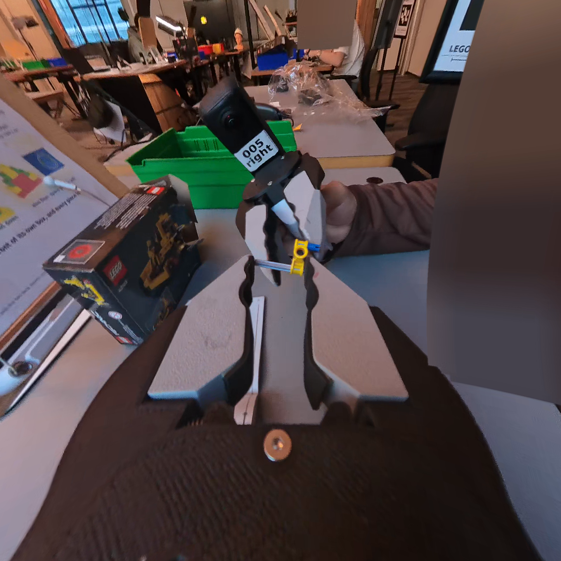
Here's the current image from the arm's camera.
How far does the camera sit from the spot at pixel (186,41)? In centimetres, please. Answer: 308.5 cm
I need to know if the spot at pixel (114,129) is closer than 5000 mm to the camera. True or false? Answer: true
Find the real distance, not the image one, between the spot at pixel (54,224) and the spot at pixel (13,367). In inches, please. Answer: 5.9 in
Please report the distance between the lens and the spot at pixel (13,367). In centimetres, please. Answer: 17.1 cm
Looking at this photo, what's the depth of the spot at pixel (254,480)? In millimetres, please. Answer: 45 mm
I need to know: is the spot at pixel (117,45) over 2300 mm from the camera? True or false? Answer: true
